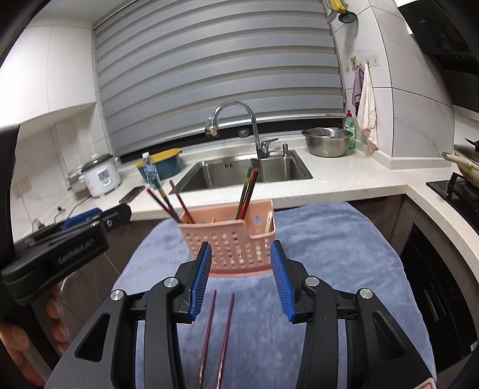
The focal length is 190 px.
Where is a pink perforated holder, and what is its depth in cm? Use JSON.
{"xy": [240, 243], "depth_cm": 34.3}
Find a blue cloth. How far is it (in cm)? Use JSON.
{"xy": [340, 247], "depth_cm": 38.2}
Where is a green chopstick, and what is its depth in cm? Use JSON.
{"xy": [242, 200], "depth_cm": 36.3}
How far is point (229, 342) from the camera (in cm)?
24.7
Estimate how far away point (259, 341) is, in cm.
24.1
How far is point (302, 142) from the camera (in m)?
1.02
